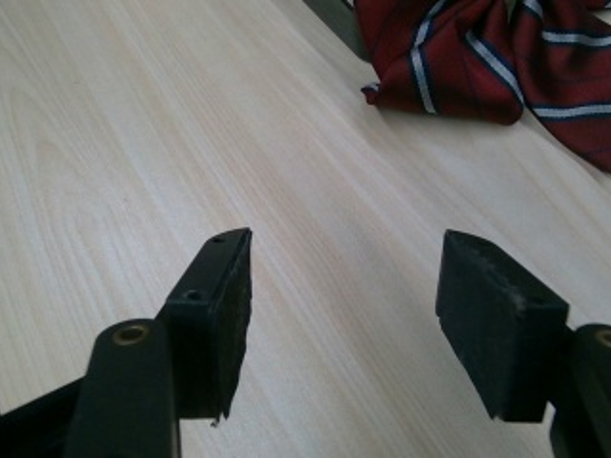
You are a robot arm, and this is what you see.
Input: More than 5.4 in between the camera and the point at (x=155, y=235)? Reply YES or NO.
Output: YES
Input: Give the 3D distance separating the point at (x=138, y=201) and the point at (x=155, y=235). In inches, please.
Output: about 0.8 in
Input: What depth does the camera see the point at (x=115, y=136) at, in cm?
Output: about 21.6 cm
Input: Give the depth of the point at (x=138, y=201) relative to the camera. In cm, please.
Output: about 20.3 cm
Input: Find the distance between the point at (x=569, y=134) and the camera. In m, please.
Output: about 0.176 m
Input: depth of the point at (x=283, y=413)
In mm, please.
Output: about 167 mm
